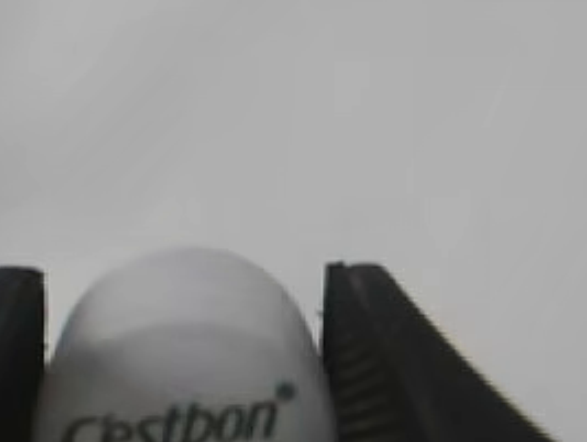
viewer distance to the small round white plastic cap at 187,410 (centimetres) = 10.5
camera-to-pixel 442,80 distance (centimetres) = 44.8
pixel 456,304 depth from viewpoint (centimetres) = 44.3
lens-to-pixel 194,115 distance (centimetres) = 42.8
farther one between pixel 245,40 and pixel 119,392 = pixel 245,40
Distance (pixel 245,40, the small round white plastic cap at 187,410) (centimetres) = 34.1
